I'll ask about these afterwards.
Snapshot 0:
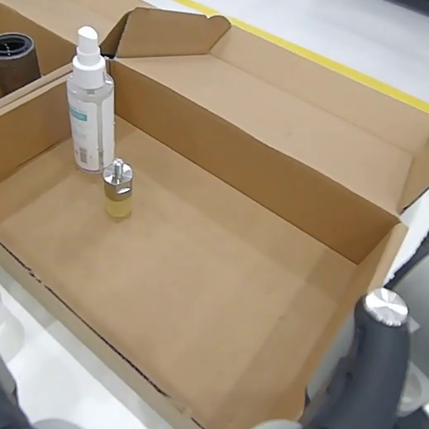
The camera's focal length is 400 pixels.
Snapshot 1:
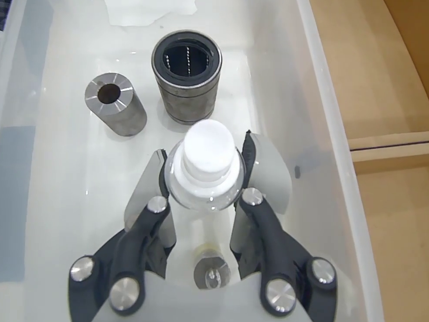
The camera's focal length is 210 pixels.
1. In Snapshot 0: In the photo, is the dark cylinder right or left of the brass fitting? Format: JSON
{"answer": "left"}
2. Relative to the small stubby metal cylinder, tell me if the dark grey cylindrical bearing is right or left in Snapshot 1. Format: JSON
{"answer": "right"}
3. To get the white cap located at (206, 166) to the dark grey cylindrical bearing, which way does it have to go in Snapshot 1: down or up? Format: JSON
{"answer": "up"}
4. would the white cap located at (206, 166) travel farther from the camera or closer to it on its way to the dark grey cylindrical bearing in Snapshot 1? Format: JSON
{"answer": "farther"}
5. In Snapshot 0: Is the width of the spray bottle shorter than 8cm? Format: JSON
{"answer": true}
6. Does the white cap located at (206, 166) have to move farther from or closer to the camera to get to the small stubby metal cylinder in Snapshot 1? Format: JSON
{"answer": "farther"}
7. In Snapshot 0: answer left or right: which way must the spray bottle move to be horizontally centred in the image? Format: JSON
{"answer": "right"}
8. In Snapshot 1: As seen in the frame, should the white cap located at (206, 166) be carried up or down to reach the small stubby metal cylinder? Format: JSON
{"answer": "up"}
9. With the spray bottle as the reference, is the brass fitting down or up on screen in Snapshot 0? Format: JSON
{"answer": "down"}
